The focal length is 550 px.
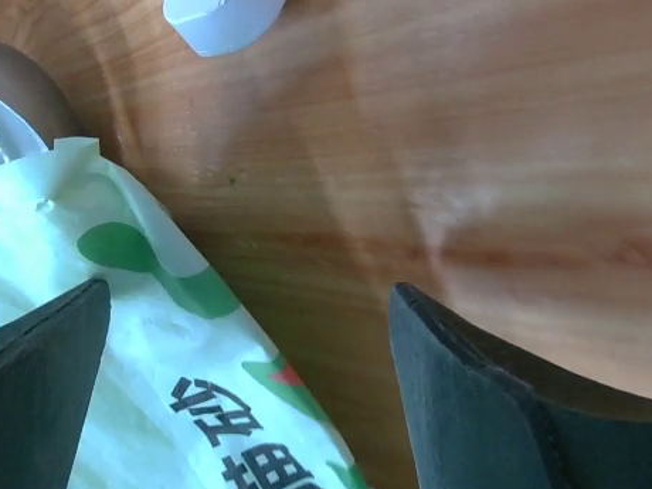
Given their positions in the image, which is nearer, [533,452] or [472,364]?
[533,452]

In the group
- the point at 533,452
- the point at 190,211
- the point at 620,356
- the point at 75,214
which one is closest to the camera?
the point at 533,452

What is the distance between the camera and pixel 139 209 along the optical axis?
173 millimetres

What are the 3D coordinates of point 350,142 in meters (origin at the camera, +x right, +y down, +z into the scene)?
(0.007, -0.030, 0.161)

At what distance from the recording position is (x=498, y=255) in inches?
5.93

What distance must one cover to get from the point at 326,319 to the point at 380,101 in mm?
85

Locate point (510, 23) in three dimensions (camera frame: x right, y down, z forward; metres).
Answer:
(0.040, -0.049, 0.123)

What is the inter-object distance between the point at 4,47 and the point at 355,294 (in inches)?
6.66

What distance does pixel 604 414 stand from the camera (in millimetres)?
65

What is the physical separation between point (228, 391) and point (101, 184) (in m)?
0.078

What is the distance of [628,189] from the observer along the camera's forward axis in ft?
0.413

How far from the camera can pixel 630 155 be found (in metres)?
0.122

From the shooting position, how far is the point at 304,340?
21.4 centimetres

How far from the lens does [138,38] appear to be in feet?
0.631

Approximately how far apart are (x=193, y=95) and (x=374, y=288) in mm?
91

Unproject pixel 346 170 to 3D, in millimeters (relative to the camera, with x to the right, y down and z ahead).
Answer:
(6, -22, 166)

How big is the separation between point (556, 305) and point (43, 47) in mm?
225

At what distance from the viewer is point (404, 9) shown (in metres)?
0.134

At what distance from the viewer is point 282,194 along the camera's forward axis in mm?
185

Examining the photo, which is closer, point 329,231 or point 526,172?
point 526,172

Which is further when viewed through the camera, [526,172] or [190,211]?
[190,211]

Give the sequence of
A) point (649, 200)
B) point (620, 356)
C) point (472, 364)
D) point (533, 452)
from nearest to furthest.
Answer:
point (533, 452)
point (472, 364)
point (649, 200)
point (620, 356)

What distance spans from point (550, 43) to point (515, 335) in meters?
0.078
